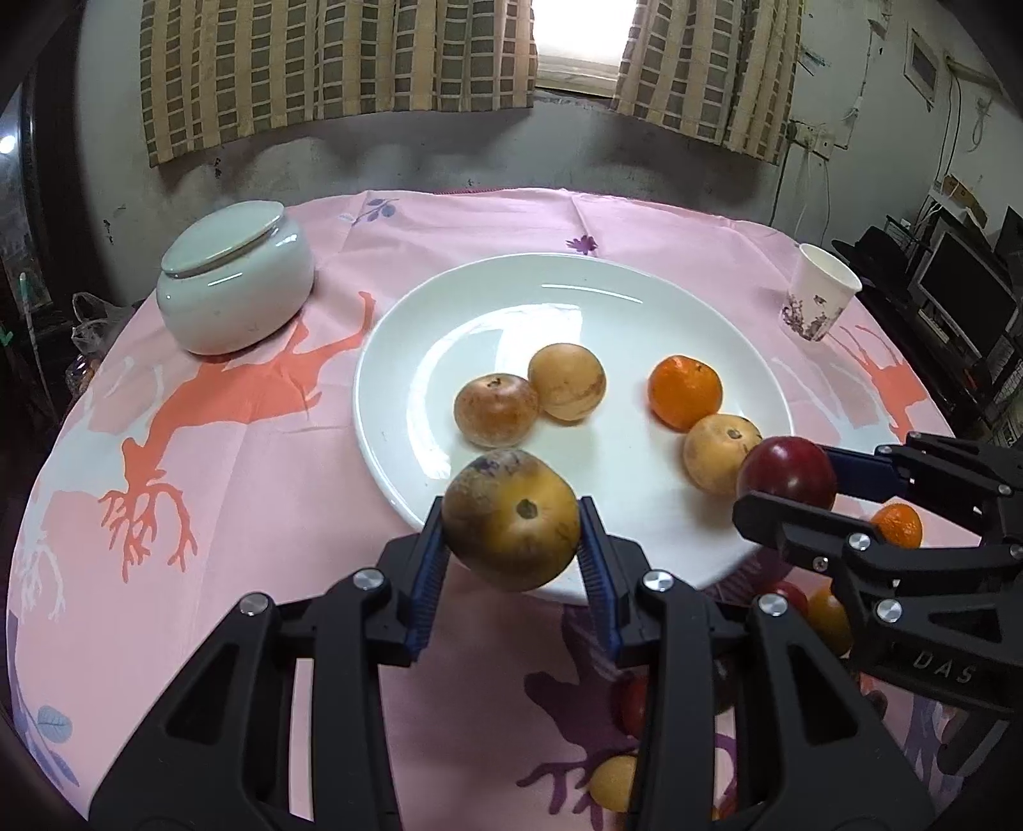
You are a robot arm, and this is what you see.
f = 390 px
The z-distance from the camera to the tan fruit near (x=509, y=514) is 4 inches.
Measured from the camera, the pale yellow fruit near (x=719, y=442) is 7 inches away.
